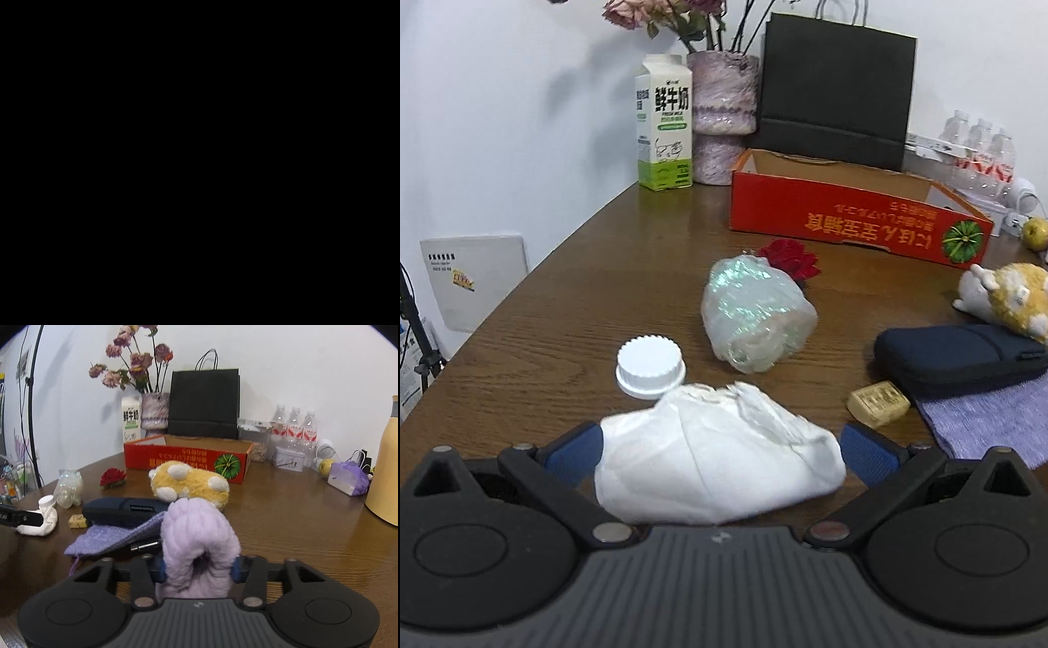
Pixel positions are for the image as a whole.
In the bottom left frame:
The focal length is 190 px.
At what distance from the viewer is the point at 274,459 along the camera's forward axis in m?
0.581

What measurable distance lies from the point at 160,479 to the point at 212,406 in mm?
483

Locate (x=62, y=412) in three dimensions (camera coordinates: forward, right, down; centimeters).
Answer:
(86.9, -92.2, -61.5)

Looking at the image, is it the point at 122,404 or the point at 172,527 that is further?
the point at 122,404

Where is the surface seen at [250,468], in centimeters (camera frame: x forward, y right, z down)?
(53.7, 15.4, -10.9)

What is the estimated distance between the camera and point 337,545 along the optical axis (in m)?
0.214

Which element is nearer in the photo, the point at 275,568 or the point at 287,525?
the point at 275,568

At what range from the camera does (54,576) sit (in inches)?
5.73

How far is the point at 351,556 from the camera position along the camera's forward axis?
19.0 centimetres

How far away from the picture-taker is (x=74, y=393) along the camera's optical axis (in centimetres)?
78.7

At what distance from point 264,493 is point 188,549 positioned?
307 mm

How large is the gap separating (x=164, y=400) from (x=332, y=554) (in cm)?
68.9

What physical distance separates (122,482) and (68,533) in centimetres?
19.4

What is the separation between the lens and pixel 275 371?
0.535 meters

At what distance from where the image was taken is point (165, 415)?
2.097 feet

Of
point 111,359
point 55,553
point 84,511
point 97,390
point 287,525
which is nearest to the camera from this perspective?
point 55,553

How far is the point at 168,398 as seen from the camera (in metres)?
0.612
